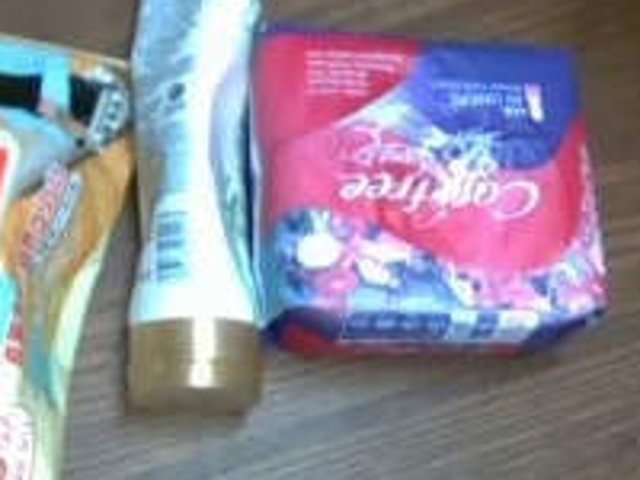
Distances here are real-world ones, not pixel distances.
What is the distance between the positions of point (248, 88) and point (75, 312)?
10.6 centimetres

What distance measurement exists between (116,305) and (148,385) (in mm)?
55

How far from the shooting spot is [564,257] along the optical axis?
15.33 inches

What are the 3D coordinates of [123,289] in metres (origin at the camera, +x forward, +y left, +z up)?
(0.413, 0.075, -0.019)

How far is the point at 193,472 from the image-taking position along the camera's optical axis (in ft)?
1.295

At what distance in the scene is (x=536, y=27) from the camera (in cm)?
49.8

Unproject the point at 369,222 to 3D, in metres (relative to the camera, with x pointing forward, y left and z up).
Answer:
(0.381, -0.019, 0.006)

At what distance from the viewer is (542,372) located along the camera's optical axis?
1.418ft

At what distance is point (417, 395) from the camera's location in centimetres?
42.0

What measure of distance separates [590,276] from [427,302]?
0.066 m

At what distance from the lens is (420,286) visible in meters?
0.377

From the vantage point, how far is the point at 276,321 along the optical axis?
38.6cm

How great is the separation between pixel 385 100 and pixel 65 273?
135 millimetres

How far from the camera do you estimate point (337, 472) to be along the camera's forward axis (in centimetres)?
40.4

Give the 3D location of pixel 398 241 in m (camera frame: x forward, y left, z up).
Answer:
(0.381, -0.030, -0.001)

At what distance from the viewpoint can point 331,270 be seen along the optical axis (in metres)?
0.373

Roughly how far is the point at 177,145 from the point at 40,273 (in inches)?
2.59
